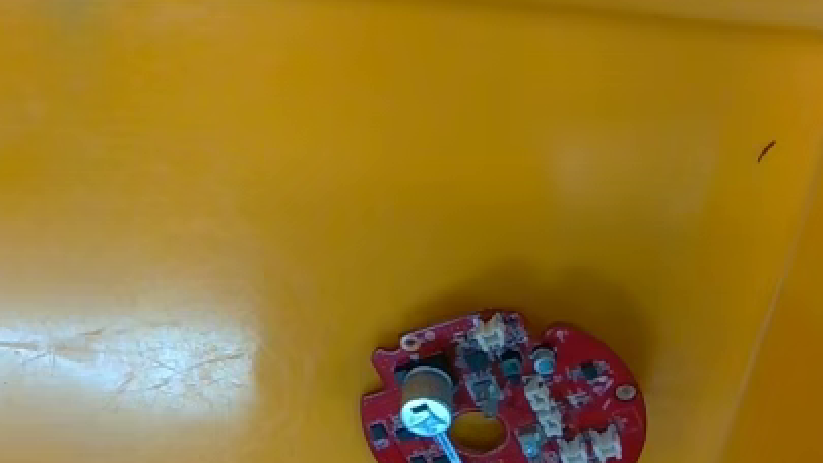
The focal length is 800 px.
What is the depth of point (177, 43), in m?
0.222
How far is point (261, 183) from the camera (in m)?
0.238
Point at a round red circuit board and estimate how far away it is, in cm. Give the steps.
Pixel: (563, 399)
Edges: (378, 461), (618, 358)
Size in pixels = √((618 - 378)² + (461 - 358)²) = 261 px
Actual size ≈ 8.9 cm
Distance from the camera = focal length × actual size / size in pixels = 800 × 8.9 / 261 = 27.3 cm
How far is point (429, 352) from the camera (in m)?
0.252
